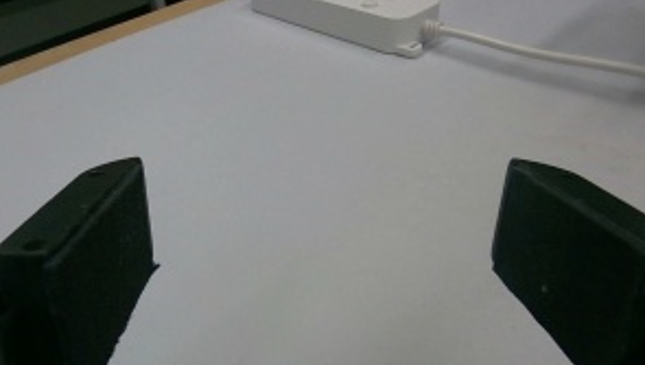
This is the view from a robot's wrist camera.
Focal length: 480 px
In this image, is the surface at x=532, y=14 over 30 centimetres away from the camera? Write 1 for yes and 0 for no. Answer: 1
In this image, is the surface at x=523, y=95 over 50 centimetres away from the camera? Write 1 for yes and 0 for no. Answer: 0
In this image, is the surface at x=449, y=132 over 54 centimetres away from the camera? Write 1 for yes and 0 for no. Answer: 0
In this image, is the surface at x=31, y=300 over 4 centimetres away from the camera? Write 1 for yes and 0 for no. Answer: 1
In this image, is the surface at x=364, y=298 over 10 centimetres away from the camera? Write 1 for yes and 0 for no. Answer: 1
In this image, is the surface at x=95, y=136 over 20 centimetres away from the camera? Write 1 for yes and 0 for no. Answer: 1
